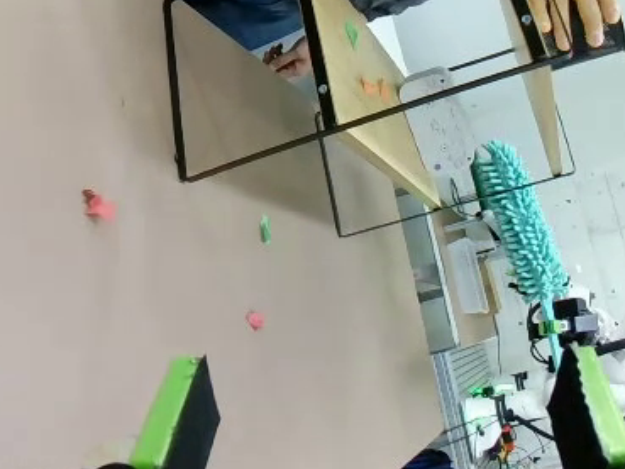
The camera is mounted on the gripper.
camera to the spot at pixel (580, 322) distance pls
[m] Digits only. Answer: 0.980
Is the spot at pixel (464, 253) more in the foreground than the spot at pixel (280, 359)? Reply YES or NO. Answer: NO
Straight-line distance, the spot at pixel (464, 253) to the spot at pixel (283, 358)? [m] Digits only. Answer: 1.771
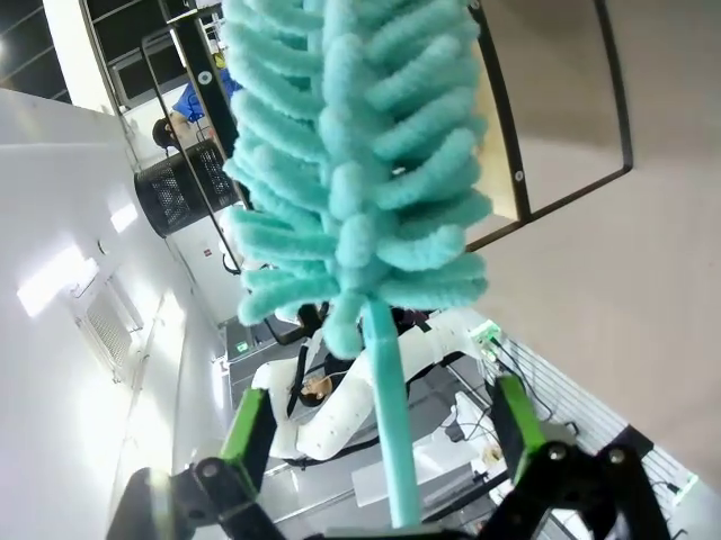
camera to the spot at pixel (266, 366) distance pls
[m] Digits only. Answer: 1.096
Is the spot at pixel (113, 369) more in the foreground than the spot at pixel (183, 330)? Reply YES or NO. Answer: YES
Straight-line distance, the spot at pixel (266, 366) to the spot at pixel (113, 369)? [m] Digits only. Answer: 2.105
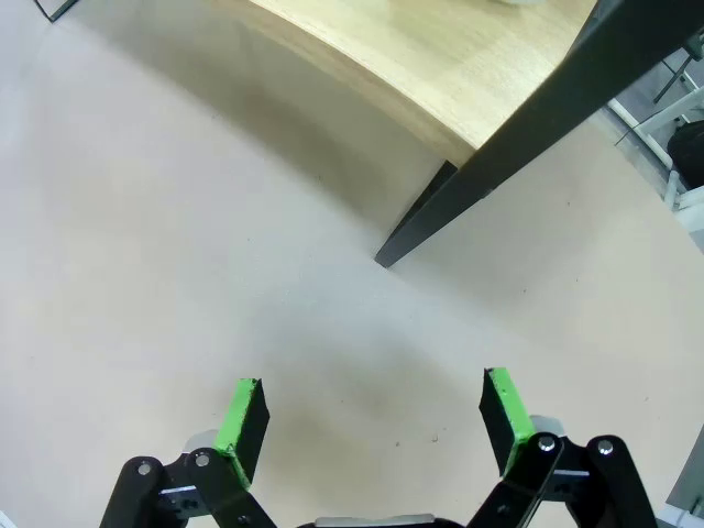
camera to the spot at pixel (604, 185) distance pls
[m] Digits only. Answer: 0.291
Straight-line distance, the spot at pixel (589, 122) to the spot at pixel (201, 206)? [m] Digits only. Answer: 0.334
